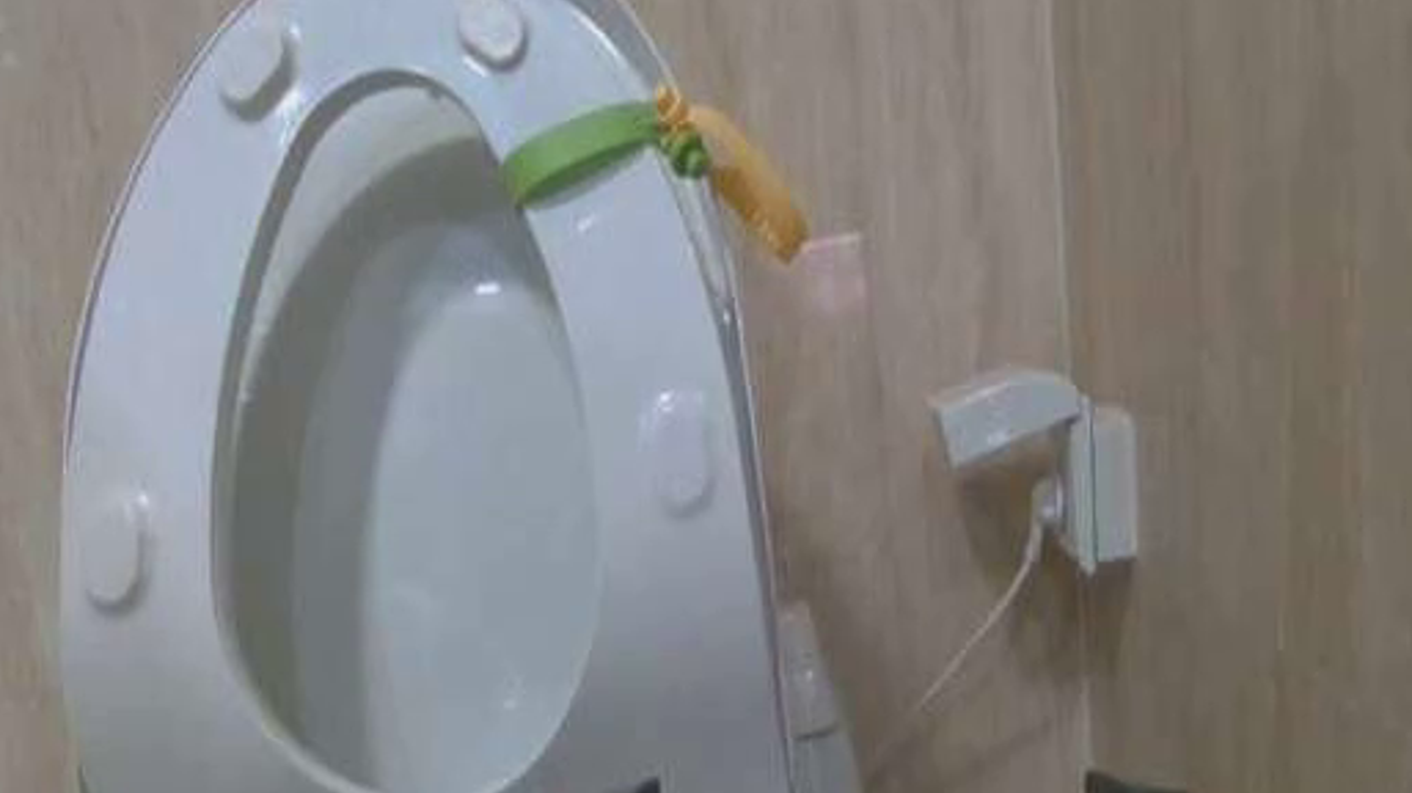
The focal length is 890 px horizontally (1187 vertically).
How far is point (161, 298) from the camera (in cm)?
48.5
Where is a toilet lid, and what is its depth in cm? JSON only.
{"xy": [414, 530], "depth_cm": 56.5}
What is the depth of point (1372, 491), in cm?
44.2
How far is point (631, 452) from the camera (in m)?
0.47
